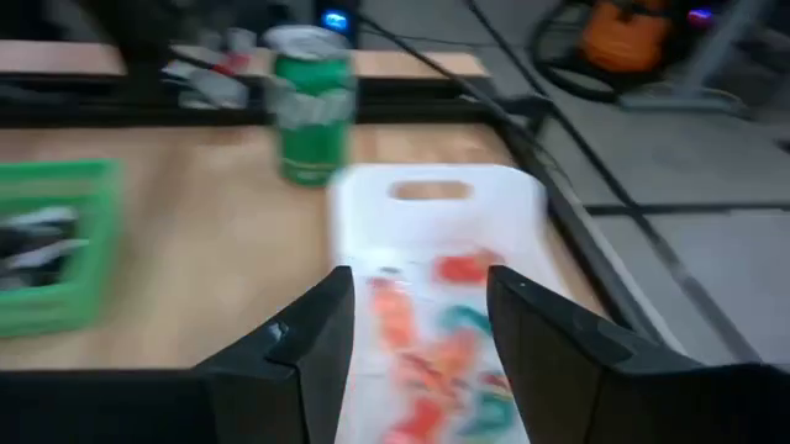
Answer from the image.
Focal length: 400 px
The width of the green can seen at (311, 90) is 6.6 centimetres.
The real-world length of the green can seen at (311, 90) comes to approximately 12.7 centimetres.
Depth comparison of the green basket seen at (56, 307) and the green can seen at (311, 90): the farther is the green can.
